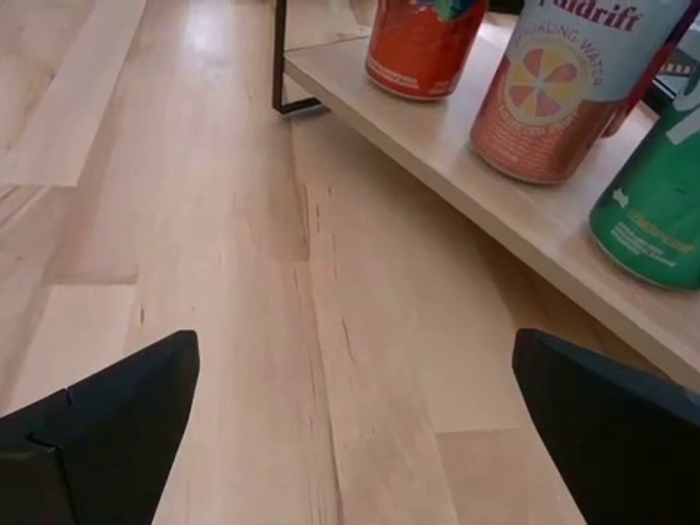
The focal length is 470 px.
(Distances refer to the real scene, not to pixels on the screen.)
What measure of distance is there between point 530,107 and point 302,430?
0.196m

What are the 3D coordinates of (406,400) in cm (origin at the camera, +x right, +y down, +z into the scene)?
(2.6, 6.4, 22.2)

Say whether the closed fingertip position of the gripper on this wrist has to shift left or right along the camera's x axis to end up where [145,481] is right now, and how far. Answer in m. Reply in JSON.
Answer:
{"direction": "left", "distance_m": 0.038}

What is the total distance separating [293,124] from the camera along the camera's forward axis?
370mm

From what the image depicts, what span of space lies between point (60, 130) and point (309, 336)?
0.766 ft

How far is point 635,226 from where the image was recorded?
23.0 centimetres

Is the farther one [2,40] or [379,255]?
[2,40]

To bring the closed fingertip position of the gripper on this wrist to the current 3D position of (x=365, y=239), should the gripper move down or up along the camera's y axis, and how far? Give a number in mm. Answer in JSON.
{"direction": "up", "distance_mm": 33}

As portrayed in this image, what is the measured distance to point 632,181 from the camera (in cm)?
23.0

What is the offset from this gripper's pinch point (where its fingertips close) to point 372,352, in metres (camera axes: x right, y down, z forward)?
(0.008, 0.026, 0.128)

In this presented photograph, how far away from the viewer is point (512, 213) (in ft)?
0.862

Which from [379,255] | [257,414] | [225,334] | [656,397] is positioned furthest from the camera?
[379,255]

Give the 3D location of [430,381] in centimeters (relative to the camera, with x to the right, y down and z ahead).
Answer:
(3.9, 5.8, 23.2)

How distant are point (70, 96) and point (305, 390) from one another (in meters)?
0.293

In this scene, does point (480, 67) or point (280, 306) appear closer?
point (280, 306)

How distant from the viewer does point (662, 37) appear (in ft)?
0.724

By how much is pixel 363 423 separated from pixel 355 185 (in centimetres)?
17.1

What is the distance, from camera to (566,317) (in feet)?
0.913

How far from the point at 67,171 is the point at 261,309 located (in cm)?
16.1

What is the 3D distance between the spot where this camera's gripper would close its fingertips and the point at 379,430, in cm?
11.5

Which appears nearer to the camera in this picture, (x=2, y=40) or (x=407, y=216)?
(x=407, y=216)

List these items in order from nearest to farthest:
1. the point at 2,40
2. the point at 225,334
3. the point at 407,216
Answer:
1. the point at 225,334
2. the point at 407,216
3. the point at 2,40

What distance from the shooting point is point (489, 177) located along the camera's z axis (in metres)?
0.283

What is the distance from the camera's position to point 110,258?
245 mm

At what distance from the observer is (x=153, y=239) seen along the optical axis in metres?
0.260

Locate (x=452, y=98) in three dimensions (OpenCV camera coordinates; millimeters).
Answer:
(73, -118, 346)

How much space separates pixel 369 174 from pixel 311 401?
183 mm
